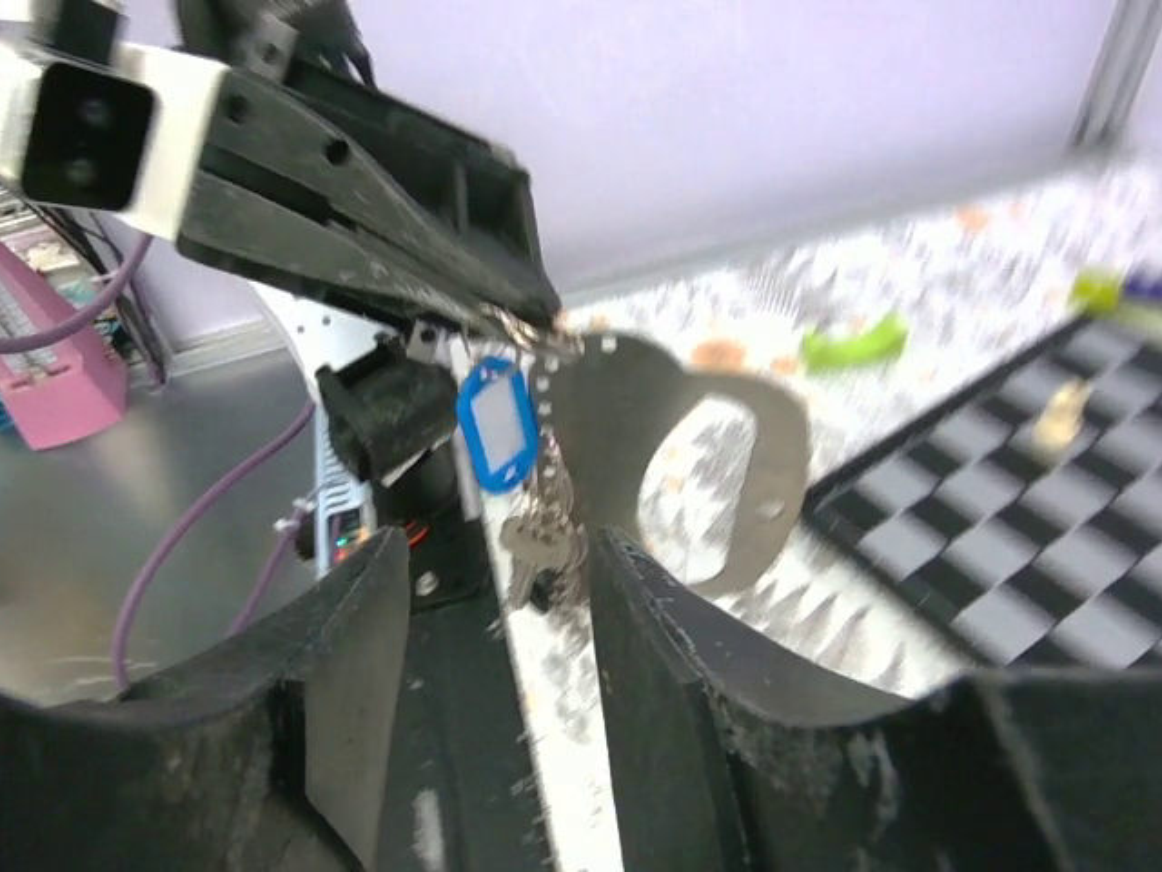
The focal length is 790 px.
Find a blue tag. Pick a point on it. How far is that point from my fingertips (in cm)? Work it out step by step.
Where the fingertips would meet: pixel (496, 542), depth ≈ 14.9 cm
Blue tag: pixel (496, 413), depth ≈ 21.1 cm
Forward = object depth − fingertip depth = 21.1 − 14.9 = 6.2 cm
Right of the fingertips ≈ 0.0 cm
Down from the fingertips ≈ -2.7 cm
Straight-line distance = √(forward² + right² + down²) = √(6.2² + 0.0² + (-2.7)²) = 6.8 cm
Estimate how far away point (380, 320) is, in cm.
28.2
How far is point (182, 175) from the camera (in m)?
0.237
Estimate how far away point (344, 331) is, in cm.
51.8
